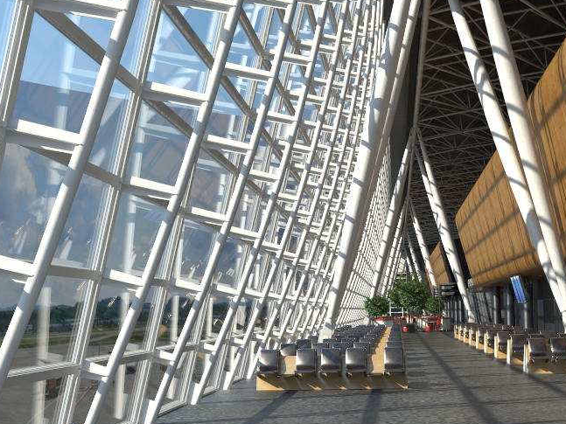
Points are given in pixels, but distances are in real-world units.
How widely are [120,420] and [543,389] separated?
8627 millimetres

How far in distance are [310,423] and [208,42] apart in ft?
19.0

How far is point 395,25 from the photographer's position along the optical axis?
23.0 meters

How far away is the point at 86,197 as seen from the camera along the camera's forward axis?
27.7 ft

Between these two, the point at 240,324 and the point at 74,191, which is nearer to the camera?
the point at 74,191

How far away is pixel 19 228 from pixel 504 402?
919cm

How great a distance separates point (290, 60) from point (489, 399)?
7193 millimetres

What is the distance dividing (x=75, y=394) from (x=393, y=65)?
1652cm

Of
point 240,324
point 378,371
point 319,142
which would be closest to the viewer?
point 378,371

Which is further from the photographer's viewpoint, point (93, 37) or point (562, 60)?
point (562, 60)

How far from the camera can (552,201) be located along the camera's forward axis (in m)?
23.5

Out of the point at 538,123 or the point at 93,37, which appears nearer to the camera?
the point at 93,37

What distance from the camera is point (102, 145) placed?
28.3 ft

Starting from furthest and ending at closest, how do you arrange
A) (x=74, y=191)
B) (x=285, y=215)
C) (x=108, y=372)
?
(x=285, y=215) > (x=108, y=372) > (x=74, y=191)

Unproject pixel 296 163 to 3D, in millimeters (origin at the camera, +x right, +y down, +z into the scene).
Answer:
(356, -1298, 21145)

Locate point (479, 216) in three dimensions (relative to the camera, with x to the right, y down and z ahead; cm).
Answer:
(1015, 24, 3992)

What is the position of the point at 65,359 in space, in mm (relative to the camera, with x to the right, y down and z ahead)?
(-2474, 1673, 8655)

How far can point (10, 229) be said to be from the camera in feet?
23.0

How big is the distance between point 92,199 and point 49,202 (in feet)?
3.24

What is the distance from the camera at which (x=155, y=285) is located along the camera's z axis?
11.1 meters

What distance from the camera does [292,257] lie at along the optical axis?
64.5 feet

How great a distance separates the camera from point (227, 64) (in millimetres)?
11991

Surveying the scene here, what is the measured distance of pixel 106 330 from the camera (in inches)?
383
